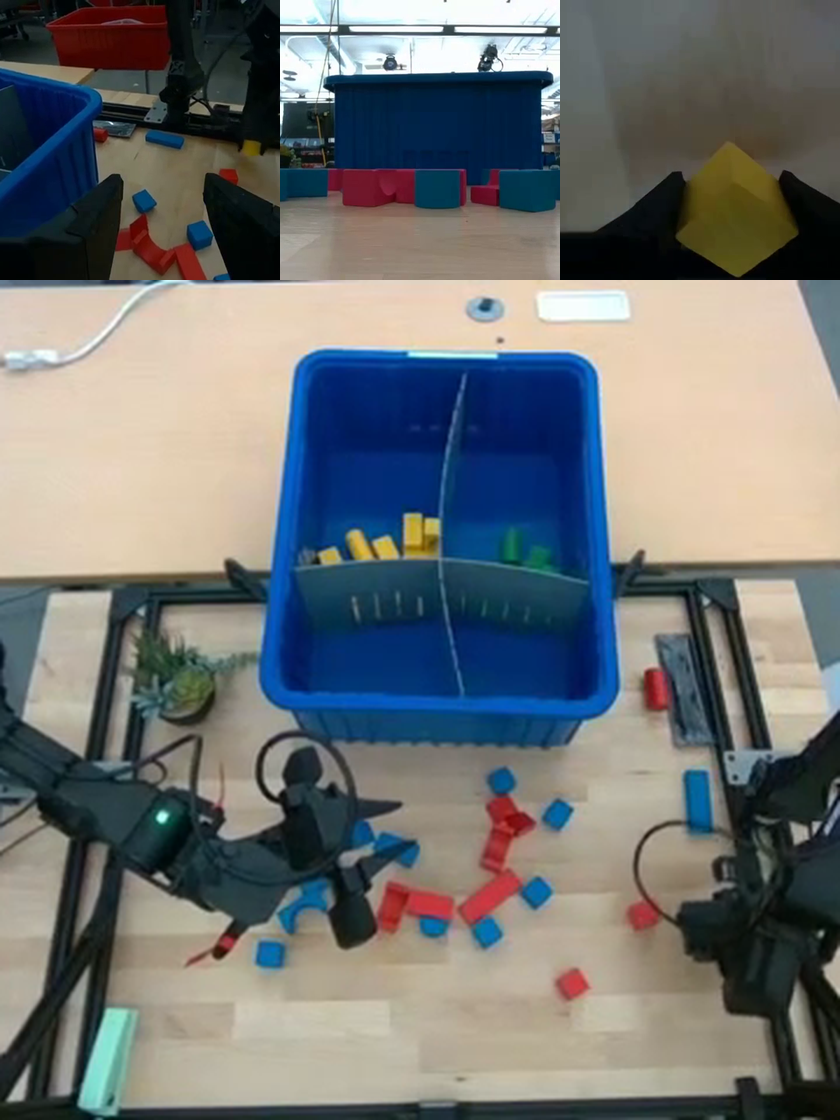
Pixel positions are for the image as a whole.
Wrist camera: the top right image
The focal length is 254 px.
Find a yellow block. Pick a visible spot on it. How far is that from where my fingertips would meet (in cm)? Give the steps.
Where the fingertips would meet: at (729, 183), depth ≈ 10.9 cm
Yellow block: at (735, 204), depth ≈ 7.9 cm
Forward = object depth − fingertip depth = 7.9 − 10.9 = -3.0 cm
Right of the fingertips ≈ -0.1 cm
Down from the fingertips ≈ 0.1 cm
Straight-line distance = √(forward² + right² + down²) = √((-3.0)² + (-0.1)² + 0.1²) = 3.0 cm
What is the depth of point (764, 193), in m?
0.083
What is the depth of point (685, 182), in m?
0.105
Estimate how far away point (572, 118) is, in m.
0.122
